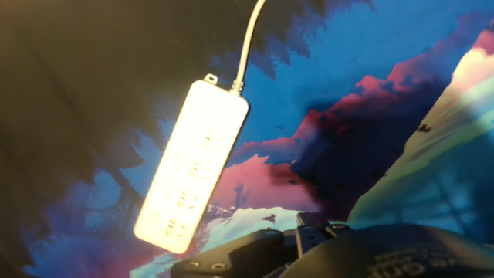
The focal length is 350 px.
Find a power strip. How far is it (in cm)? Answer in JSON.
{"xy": [214, 109], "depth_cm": 42.2}
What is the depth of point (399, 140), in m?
0.44
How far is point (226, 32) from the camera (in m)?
0.42
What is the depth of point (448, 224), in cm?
46.5
